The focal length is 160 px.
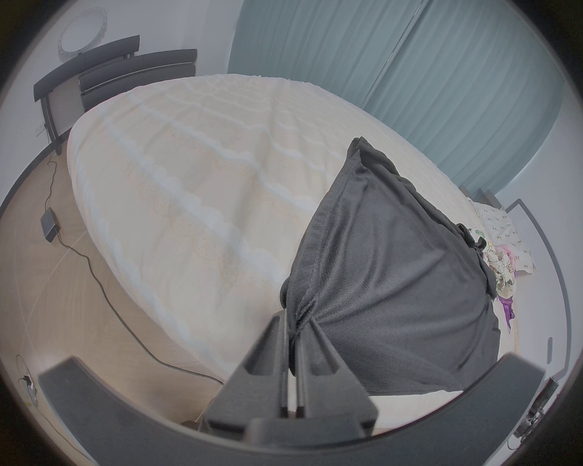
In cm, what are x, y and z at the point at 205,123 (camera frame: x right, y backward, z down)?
(-12.8, -18.7, -16.2)

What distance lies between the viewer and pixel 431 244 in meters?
0.19

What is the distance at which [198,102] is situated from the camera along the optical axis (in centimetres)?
22.7

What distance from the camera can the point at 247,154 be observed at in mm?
170

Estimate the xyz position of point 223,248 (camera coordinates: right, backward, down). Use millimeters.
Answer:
(-50, -110, 11)

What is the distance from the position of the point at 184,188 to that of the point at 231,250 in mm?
77

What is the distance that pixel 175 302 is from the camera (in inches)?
3.23

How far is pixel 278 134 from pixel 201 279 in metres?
0.23

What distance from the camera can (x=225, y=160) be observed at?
0.16 meters

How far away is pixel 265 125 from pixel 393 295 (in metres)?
0.29

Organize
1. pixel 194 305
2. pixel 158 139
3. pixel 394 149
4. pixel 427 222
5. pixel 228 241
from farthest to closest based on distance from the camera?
pixel 394 149 > pixel 427 222 > pixel 158 139 > pixel 228 241 > pixel 194 305

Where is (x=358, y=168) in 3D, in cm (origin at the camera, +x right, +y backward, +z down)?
(10.4, -22.4, -10.1)

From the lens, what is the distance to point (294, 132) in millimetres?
247

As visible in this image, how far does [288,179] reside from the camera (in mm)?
175

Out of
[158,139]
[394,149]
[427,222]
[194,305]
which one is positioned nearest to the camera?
[194,305]

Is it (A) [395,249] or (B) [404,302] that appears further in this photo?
(A) [395,249]

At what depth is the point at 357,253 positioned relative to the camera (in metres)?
0.14

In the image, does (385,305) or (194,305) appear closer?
(194,305)

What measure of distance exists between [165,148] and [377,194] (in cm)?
28.9

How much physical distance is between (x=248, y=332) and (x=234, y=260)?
0.162ft

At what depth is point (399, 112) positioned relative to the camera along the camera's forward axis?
1.00 meters

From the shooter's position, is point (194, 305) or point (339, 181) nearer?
point (194, 305)

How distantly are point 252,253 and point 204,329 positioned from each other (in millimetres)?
62
